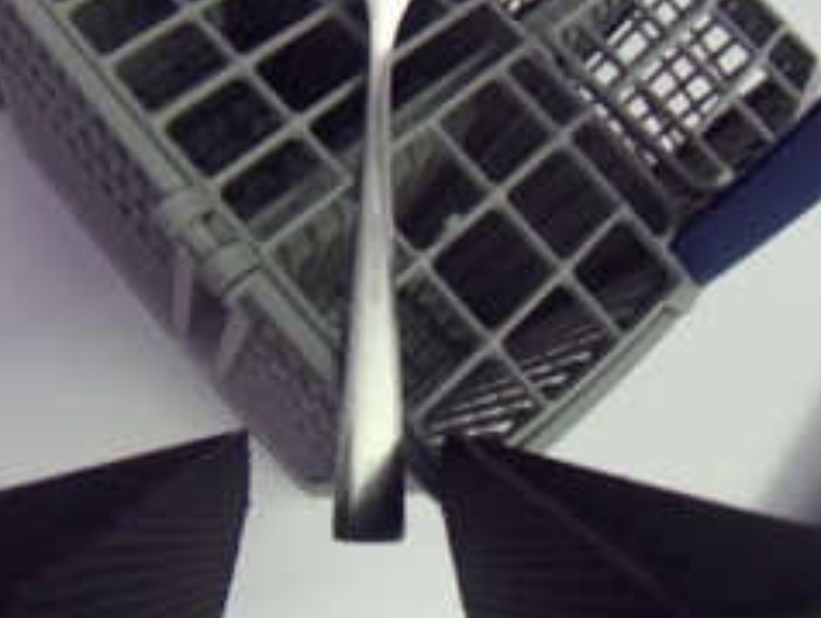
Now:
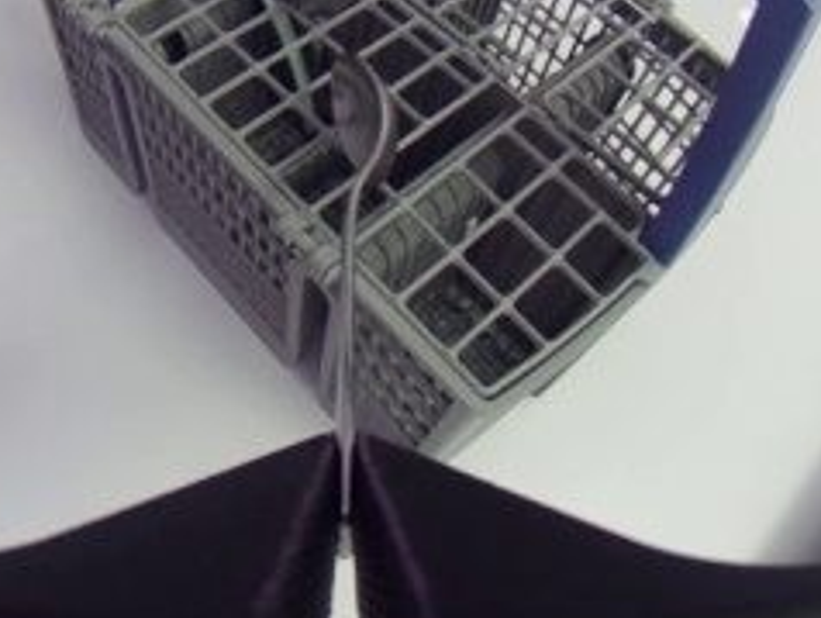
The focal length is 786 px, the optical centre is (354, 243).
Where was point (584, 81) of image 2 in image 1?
[602, 12]
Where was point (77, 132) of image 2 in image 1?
out of view
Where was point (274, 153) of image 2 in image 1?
[159, 91]
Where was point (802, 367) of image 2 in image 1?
[776, 349]
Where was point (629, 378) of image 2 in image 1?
hidden
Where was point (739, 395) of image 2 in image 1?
[709, 380]
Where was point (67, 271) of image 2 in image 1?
out of view
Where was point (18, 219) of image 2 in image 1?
out of view
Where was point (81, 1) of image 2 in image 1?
out of view
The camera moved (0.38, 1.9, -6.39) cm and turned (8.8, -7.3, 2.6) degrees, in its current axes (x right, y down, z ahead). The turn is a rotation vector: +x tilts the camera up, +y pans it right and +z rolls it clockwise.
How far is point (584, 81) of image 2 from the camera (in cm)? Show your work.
In image 1: (602, 12)
Lens distortion: too large to triangulate
Estimated depth: about 22.0 cm
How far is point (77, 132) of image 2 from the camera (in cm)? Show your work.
In image 1: out of view, so can't triangulate
Estimated depth: about 33.6 cm
